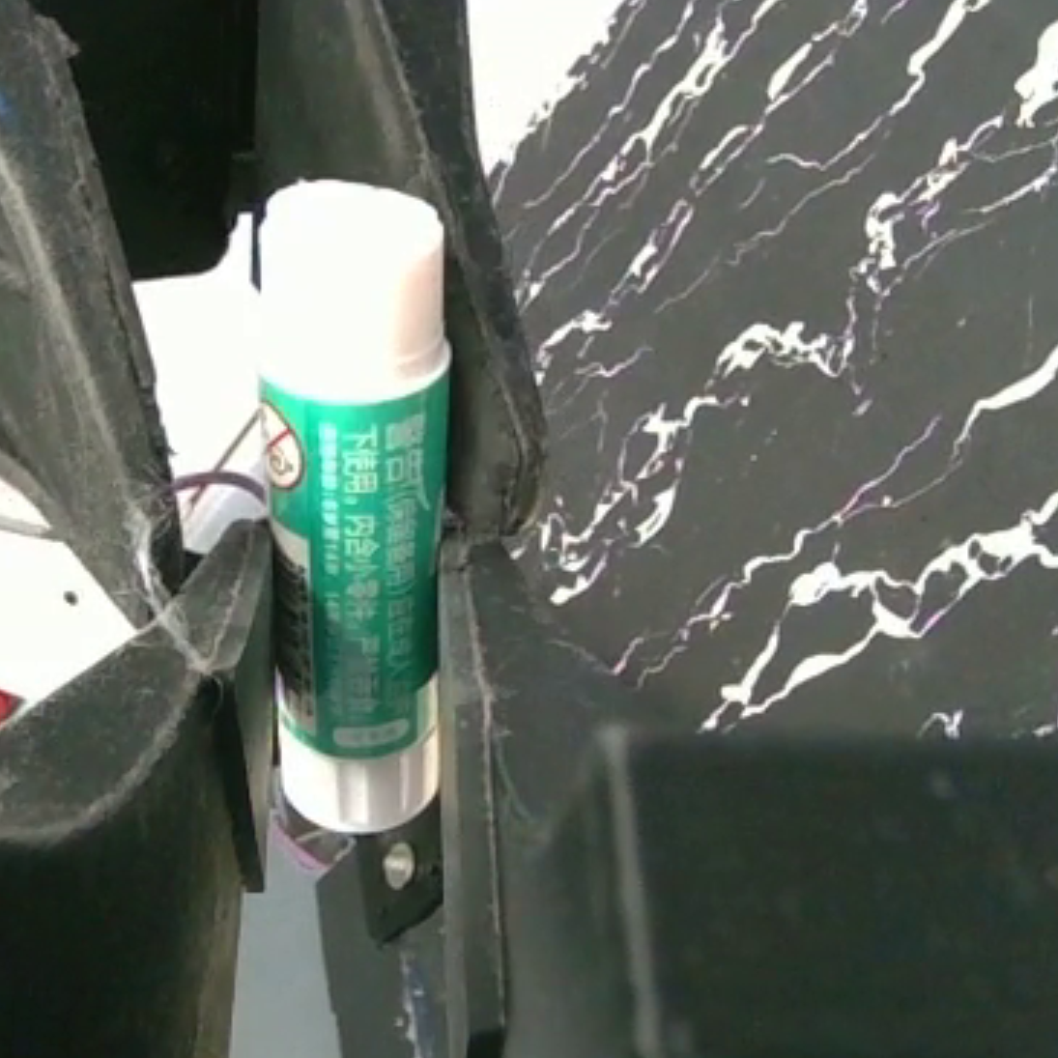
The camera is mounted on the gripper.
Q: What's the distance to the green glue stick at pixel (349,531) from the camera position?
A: 12.7 cm
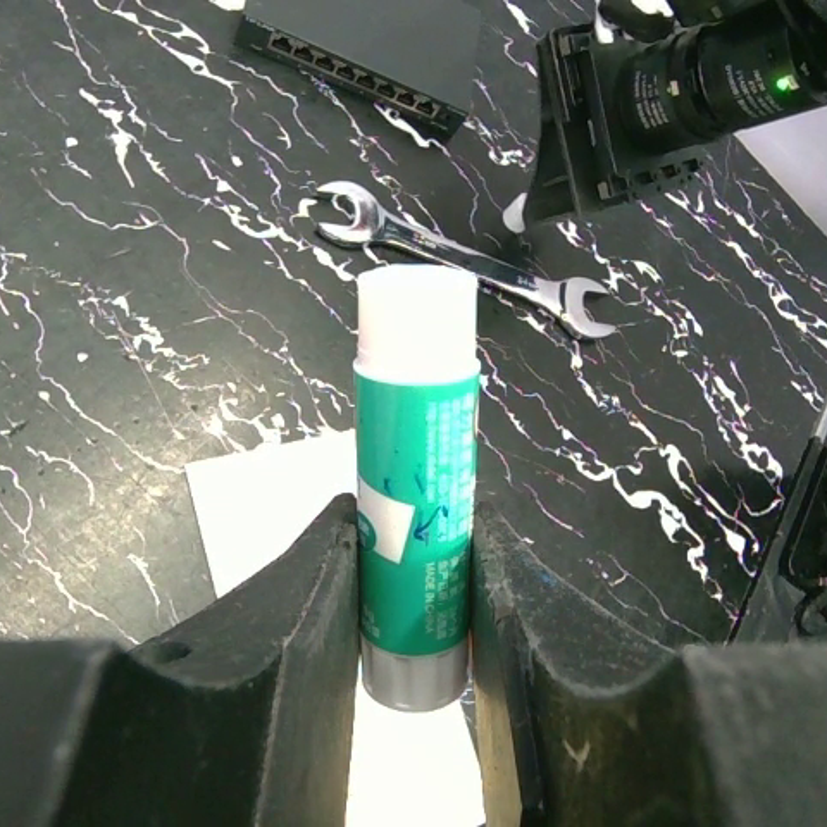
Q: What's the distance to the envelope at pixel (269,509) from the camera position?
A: 39.1 cm
